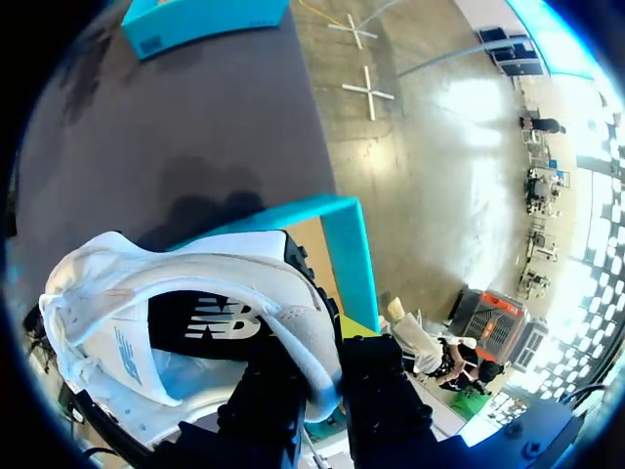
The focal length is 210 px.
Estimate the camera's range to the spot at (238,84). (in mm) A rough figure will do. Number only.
265

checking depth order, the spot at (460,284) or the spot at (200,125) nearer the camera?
spot at (200,125)

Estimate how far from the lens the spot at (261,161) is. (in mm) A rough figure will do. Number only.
324

